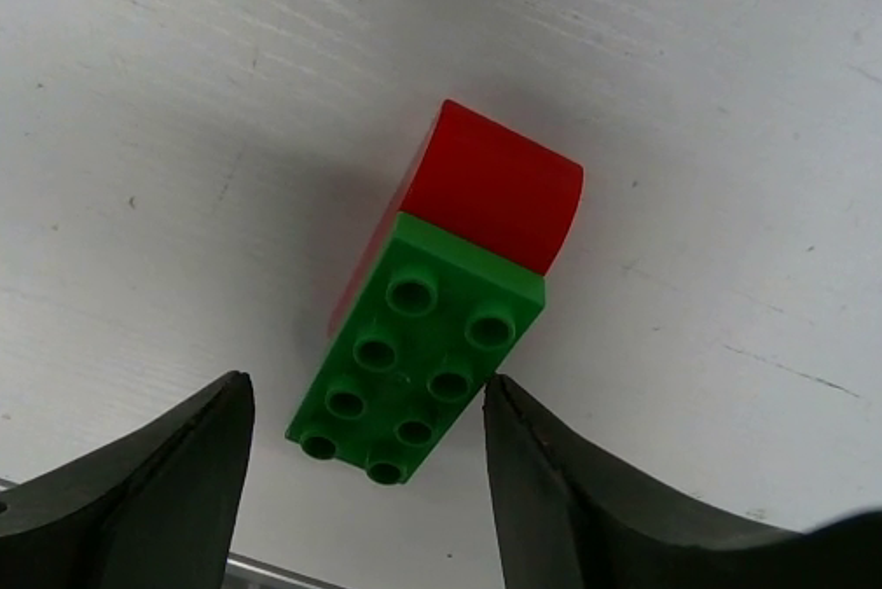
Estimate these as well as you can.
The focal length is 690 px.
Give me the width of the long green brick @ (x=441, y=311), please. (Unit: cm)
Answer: 3.0cm.
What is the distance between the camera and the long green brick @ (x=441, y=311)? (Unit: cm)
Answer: 13.0cm.
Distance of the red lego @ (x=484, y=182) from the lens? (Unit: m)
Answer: 0.128m.
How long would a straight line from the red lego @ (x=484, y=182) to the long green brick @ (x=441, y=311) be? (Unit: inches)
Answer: 1.0in.
